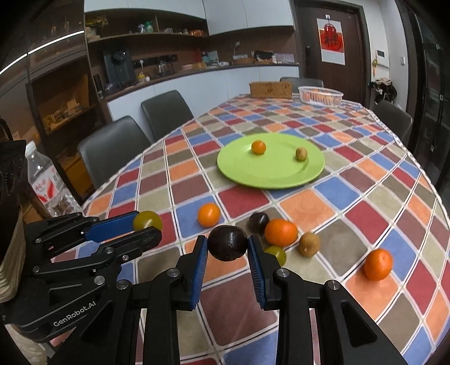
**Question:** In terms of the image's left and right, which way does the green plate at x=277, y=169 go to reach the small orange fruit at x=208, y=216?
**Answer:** left

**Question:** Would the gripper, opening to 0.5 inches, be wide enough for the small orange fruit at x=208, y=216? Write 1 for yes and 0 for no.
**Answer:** 0

